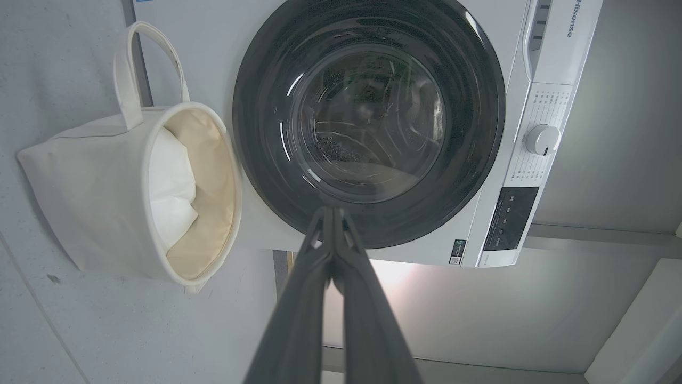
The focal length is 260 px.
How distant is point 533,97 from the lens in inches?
16.85

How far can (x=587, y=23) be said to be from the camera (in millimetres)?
381

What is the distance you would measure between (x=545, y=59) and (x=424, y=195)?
0.295m

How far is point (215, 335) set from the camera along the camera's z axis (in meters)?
0.959

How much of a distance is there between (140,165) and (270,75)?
249mm

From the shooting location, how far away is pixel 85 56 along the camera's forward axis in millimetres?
434

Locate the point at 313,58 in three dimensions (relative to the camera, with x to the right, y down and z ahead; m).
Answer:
(-0.048, -0.225, 0.462)

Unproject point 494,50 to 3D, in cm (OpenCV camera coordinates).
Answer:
(23.5, -20.6, 39.1)

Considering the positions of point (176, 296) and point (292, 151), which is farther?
point (176, 296)

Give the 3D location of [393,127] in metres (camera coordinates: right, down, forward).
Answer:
(0.104, -0.112, 0.510)

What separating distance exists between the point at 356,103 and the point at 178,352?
0.864 metres

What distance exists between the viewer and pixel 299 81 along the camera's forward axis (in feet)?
1.582

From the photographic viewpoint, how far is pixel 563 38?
0.392 metres

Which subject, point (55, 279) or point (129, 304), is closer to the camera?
point (55, 279)

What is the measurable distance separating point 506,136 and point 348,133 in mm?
286

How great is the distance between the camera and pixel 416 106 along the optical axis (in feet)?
1.598

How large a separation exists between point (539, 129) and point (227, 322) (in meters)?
1.189

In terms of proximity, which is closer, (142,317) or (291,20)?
(291,20)

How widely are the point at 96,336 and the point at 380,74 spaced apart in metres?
0.747

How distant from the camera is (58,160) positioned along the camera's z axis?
314mm

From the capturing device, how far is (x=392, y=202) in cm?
53.1
